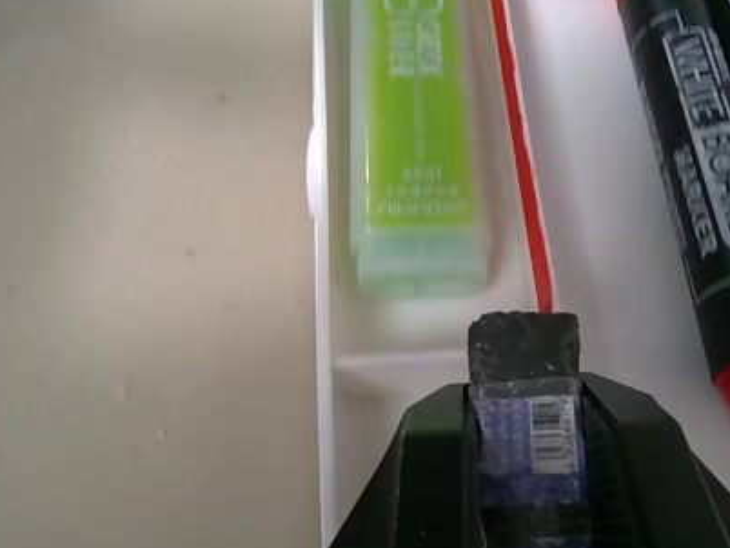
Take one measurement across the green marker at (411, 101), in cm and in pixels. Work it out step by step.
Actual size ≈ 2.2 cm
Opposite edges: (351, 101), (471, 101)
Size in the image = 471 − 351 = 120 px
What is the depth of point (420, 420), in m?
0.085
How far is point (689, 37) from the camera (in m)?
0.129
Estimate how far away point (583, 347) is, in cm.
12.5
